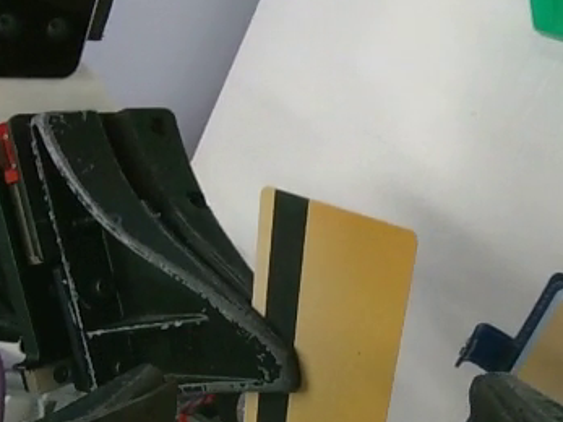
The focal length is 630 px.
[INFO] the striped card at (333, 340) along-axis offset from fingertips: 2.4 centimeters
